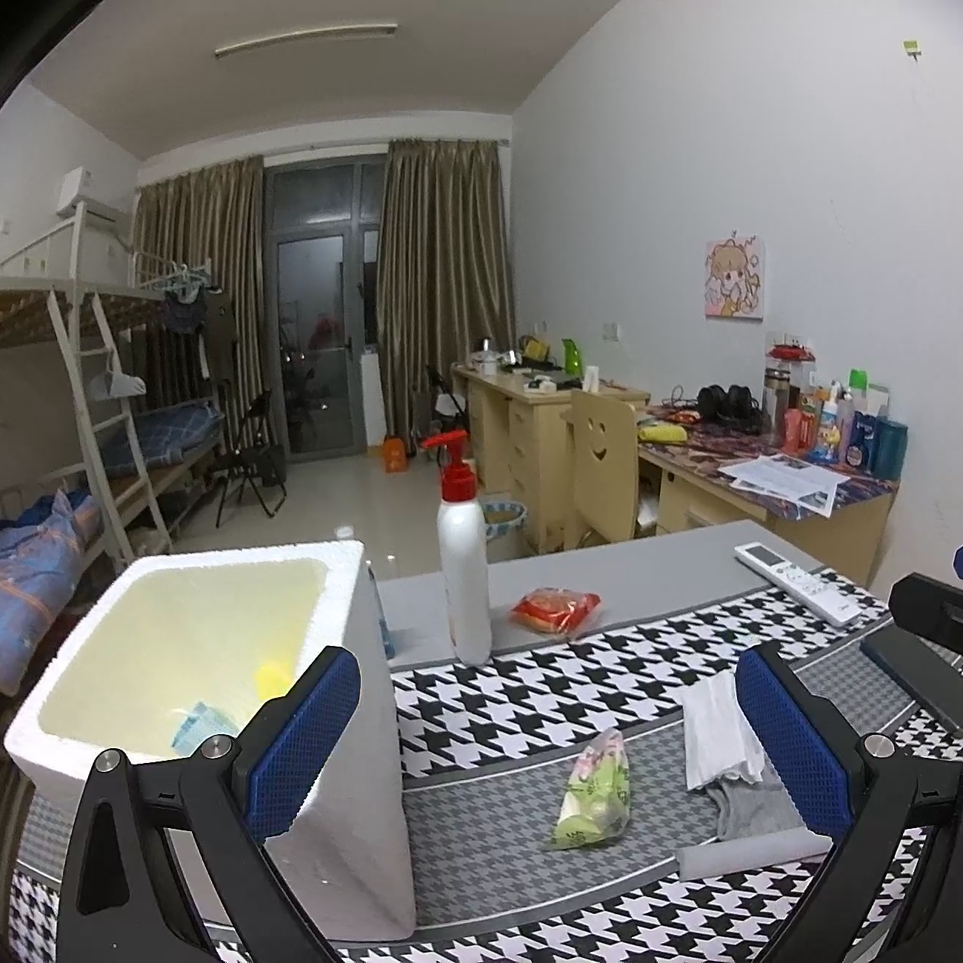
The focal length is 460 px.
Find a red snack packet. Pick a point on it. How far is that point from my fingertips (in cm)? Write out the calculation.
Where the fingertips would meet: at (546, 635), depth ≈ 13.1 cm
Red snack packet: at (556, 612), depth ≈ 42.8 cm
Ahead = object depth - fingertip depth = 42.8 - 13.1 = 29.7 cm
Right of the fingertips ≈ 0.9 cm
Down from the fingertips ≈ 5.7 cm
Total distance = sqrt(ahead^2 + right^2 + down^2) = sqrt(29.7^2 + 0.9^2 + 5.7^2) = 30.3 cm
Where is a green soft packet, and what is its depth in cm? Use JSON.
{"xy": [593, 795], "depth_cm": 22.4}
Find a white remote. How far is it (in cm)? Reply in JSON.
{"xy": [799, 582], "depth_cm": 47.4}
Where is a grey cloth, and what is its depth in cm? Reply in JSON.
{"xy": [755, 804], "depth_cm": 23.4}
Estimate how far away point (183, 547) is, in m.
2.048
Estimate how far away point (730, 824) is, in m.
0.222
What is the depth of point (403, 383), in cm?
349.1
